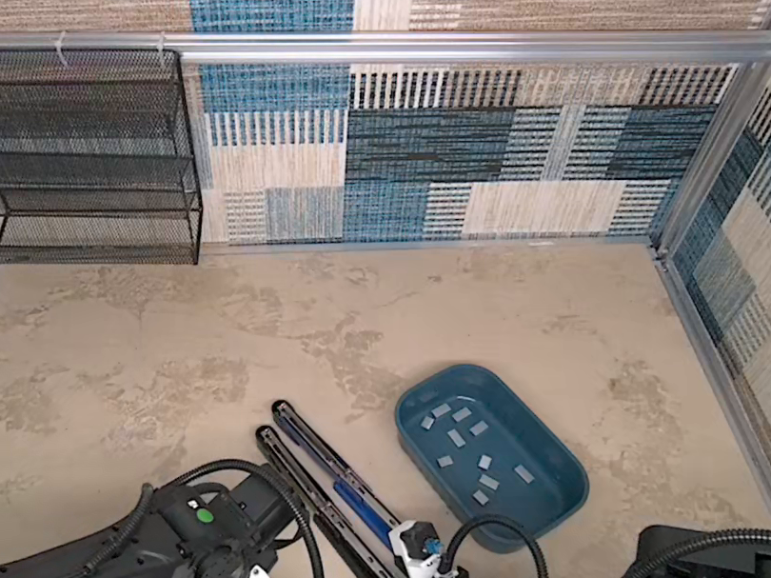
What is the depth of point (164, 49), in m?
0.938
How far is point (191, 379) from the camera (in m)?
1.074
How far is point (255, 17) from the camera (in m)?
0.957
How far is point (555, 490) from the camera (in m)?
0.939
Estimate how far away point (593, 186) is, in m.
1.188
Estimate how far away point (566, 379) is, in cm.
105.7
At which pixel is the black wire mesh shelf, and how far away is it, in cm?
(53, 156), 112.3 cm
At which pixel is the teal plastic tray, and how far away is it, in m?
(483, 444), 0.993 m
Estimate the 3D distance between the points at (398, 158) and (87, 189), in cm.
50.2
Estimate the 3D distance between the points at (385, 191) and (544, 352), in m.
0.363
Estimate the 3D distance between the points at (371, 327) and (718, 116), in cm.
59.7
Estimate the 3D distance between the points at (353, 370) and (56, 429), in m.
0.434
